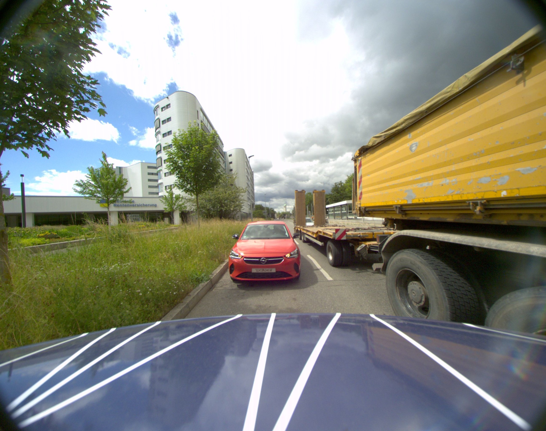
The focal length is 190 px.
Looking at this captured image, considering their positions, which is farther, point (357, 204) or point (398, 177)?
point (357, 204)

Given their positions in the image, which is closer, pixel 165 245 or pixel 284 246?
pixel 284 246

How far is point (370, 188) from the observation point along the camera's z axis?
3.05 metres

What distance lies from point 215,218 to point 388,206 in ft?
68.9

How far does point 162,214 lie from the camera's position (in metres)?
45.8

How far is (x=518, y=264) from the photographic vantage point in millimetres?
1436

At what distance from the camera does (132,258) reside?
5.31 m

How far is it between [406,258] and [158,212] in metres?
48.2

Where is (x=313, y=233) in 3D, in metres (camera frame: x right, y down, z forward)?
(1.67, 0.70, 8.22)

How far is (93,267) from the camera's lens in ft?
16.6

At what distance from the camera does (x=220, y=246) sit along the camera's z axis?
7.32m

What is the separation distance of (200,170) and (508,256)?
36.5 ft

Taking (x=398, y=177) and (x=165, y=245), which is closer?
(x=398, y=177)

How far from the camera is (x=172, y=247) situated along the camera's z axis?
6305 mm

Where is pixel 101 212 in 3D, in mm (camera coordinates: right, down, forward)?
(-30714, -1004, 34091)

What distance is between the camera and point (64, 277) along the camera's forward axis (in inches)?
172

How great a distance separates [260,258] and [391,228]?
251 cm

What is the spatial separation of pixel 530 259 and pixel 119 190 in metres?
21.7

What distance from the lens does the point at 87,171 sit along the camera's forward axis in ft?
49.9

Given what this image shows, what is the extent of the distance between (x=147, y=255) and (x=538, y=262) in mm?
6990

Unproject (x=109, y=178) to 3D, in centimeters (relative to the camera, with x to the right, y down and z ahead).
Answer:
(-1378, -330, 1602)

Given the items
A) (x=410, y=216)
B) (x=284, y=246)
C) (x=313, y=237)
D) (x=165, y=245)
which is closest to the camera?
(x=410, y=216)

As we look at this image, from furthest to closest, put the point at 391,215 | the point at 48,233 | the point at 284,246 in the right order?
the point at 48,233 → the point at 284,246 → the point at 391,215
